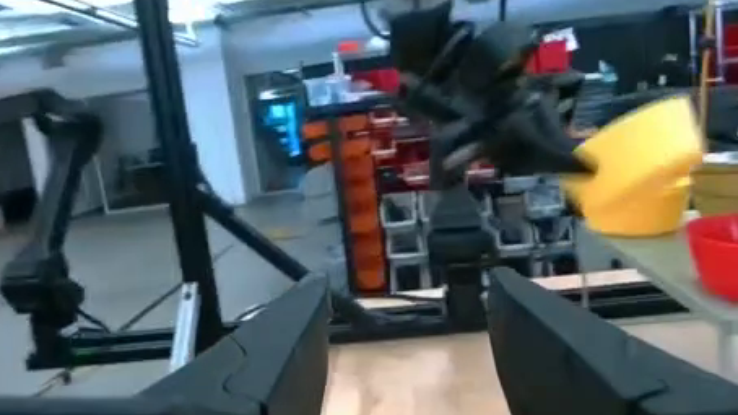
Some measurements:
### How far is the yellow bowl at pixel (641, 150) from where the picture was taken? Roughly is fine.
52 cm

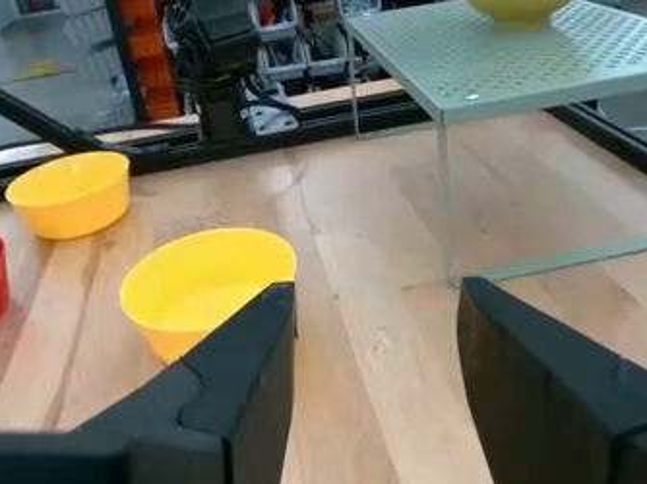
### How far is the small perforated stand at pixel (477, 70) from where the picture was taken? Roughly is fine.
45 cm

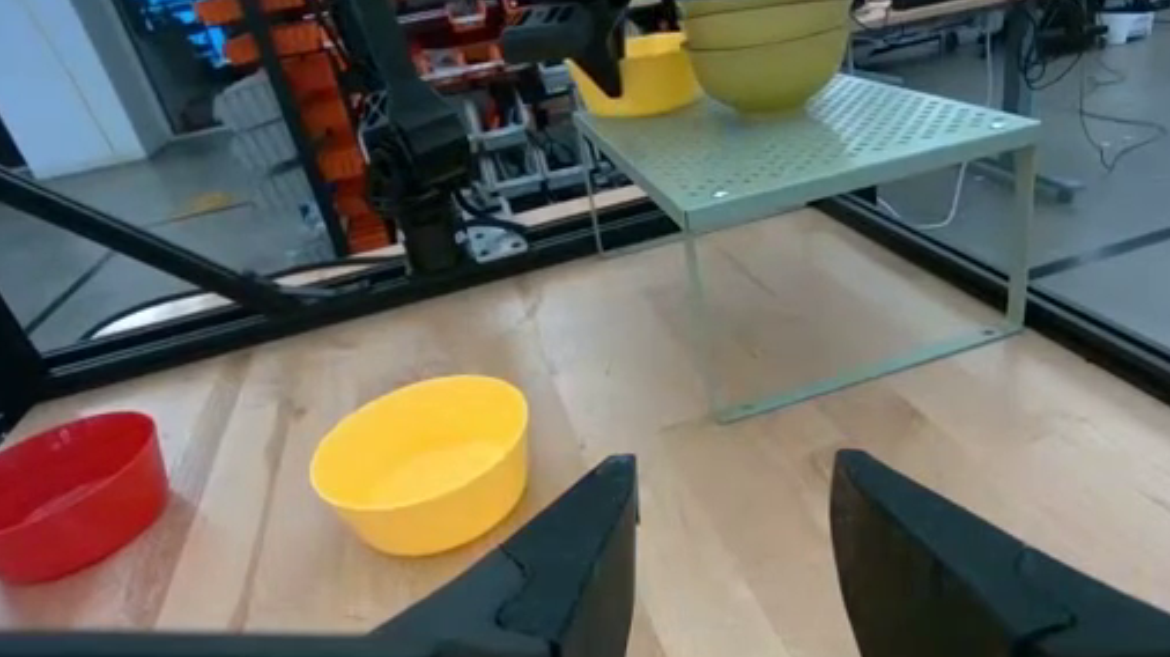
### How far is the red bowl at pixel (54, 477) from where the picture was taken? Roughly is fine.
48 cm

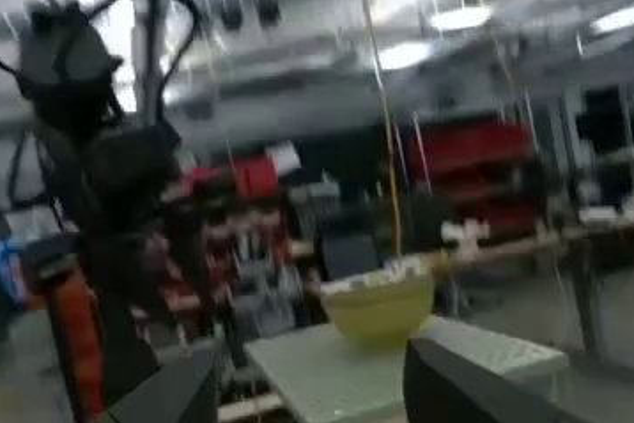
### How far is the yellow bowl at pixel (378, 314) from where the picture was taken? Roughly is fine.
55 cm

